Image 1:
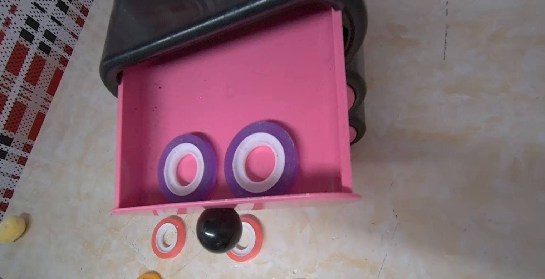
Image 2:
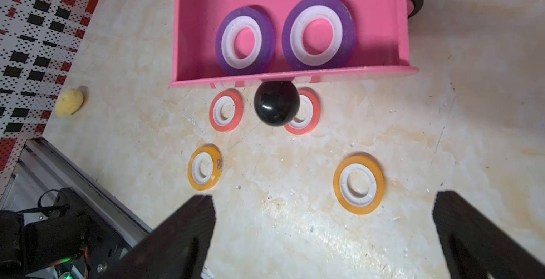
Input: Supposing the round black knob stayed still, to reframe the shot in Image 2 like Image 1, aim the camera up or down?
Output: up
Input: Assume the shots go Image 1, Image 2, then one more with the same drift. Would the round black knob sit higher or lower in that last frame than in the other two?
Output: higher
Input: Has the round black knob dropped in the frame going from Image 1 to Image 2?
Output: no
